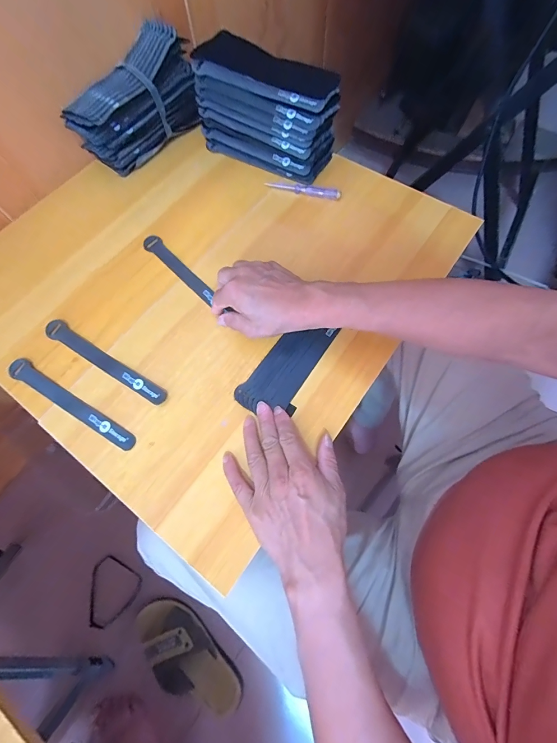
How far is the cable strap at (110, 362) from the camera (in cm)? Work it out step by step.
Endpoints: (47, 324), (166, 399)
True span ≈ 17.8 cm
Span in pixels = √((166 - 47)² + (399 - 324)²) = 141 px
Focal length ≈ 330 px
Depth = focal length · true span / span in pixels = 330 · 17.8 / 141 = 41.7 cm
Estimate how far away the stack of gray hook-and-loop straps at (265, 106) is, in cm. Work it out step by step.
Endpoints: (190, 54), (339, 108)
True span ≈ 24.0 cm
Span in pixels = √((339 - 190)² + (108 - 54)²) = 158 px
Depth = focal length · true span / span in pixels = 330 · 24.0 / 158 = 50.1 cm
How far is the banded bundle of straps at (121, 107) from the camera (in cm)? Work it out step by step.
Endpoints: (186, 41), (85, 150)
True span ≈ 23.2 cm
Span in pixels = √((186 - 85)² + (150 - 41)²) = 149 px
Depth = focal length · true span / span in pixels = 330 · 23.2 / 149 = 51.4 cm
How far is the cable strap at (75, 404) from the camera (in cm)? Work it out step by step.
Endpoints: (11, 363), (135, 444)
True span ≈ 18.0 cm
Span in pixels = √((135 - 11)² + (444 - 363)²) = 148 px
Depth = focal length · true span / span in pixels = 330 · 18.0 / 148 = 40.1 cm
